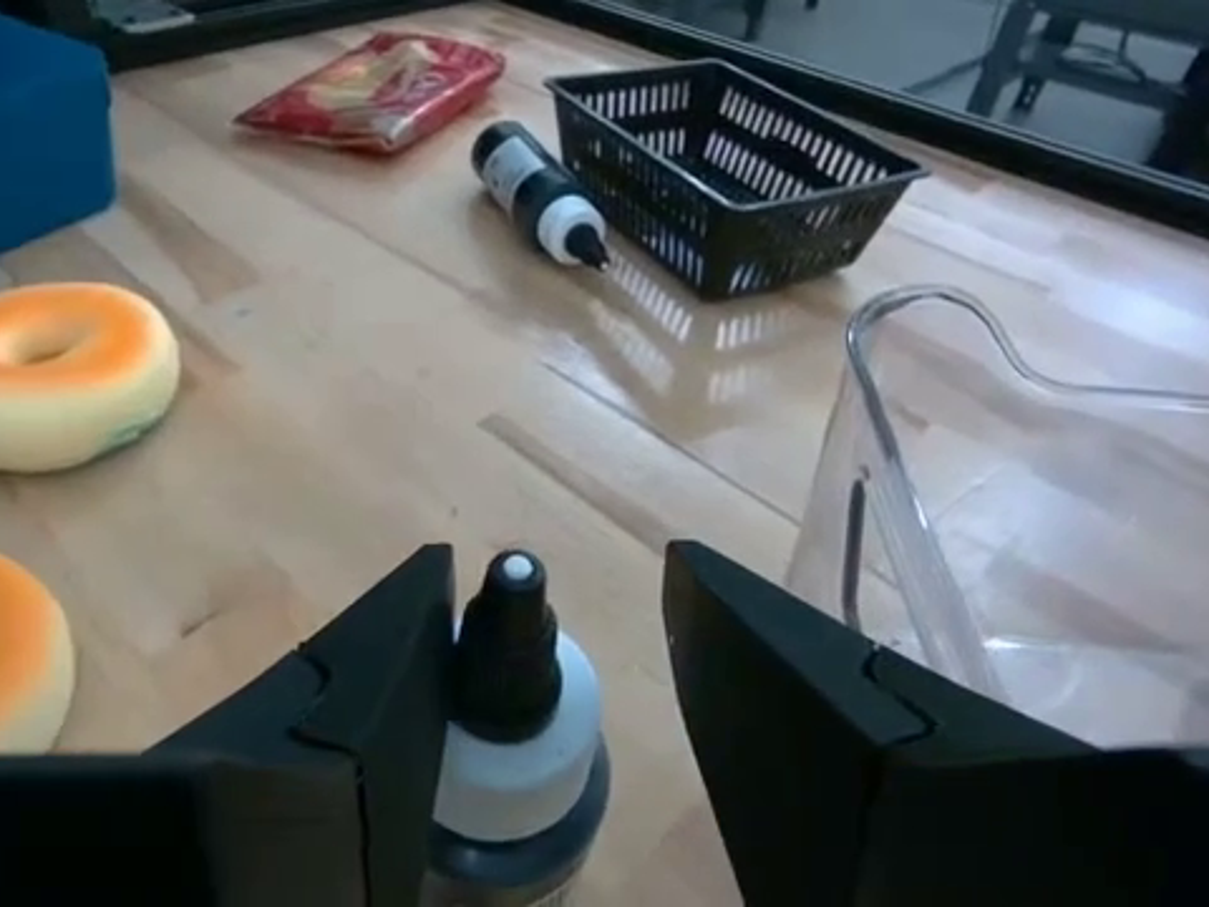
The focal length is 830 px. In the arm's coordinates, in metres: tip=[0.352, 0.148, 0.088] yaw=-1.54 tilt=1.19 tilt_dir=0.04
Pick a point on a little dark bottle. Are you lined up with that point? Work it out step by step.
Little dark bottle: pixel (510, 719)
Spot straight below the gripper: (552, 887)
Gap right in the image ≈ -0.010 m
Gap up in the image ≈ -0.017 m, ignoring height (the point only appears above the landing spot because of the viewpoint)
Image right, in the arm's axes = (cos(yaw), sin(yaw)) = (cos(-1.54), sin(-1.54)) = (0.031, -1.000)
Image up, in the arm's axes = (-sin(yaw), cos(yaw)) = (1.000, 0.031)
Move = gap right × image right + gap up × image up = -0.010 × (0.031, -1.000) + (-0.017) × (1.000, 0.031) = (-0.017, 0.009) m
Target = tip + move = (0.352, 0.148) + (-0.017, 0.009) = (0.335, 0.157) m
Distance to move = √((-0.017)² + 0.009²) = 0.019 m
Lined up (within 0.02 m)? 0.019 < 0.02, so yes
